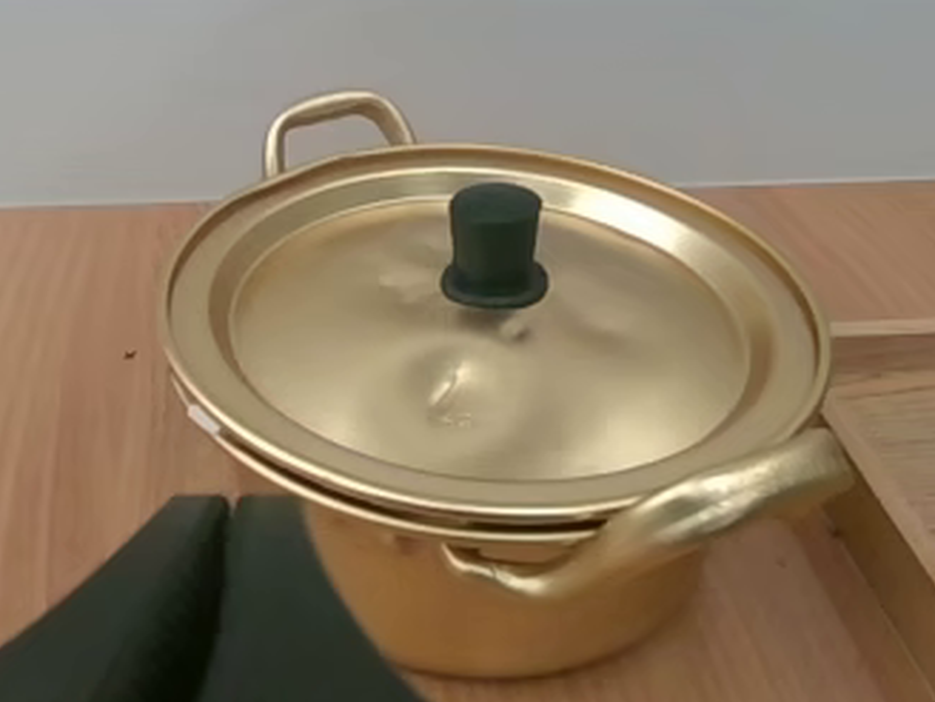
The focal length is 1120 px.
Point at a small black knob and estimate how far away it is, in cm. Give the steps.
Location: (494, 218)
Opposite edges: (494, 184), (494, 306)
Span in pixels = 306 - 184 = 122 px
Physical span ≈ 3.1 cm
Distance from the camera = focal length · physical span / span in pixels = 1120 · 3.1 / 122 = 28.5 cm
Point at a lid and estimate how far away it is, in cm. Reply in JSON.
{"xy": [451, 332], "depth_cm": 27.3}
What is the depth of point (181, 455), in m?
0.349
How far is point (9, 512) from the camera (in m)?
0.327
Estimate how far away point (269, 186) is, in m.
0.339
